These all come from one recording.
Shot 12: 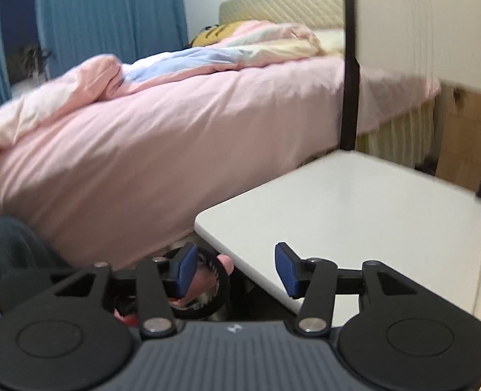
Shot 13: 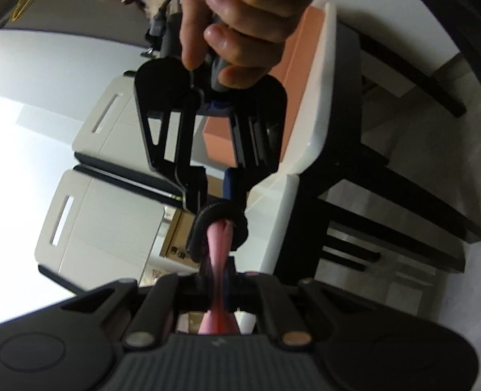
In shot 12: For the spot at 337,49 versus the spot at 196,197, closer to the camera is the spot at 196,197.
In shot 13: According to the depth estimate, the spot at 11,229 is 138.7 cm from the camera.
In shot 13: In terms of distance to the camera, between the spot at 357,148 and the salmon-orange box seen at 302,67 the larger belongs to the salmon-orange box seen at 302,67.
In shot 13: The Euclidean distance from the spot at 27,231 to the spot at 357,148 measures 199.3 cm.
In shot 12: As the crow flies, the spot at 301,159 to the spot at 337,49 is 53.2 cm.
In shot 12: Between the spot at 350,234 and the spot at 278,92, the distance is 29.2 cm.
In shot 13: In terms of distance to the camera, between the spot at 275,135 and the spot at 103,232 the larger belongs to the spot at 103,232.
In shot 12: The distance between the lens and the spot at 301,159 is 51.5 cm.
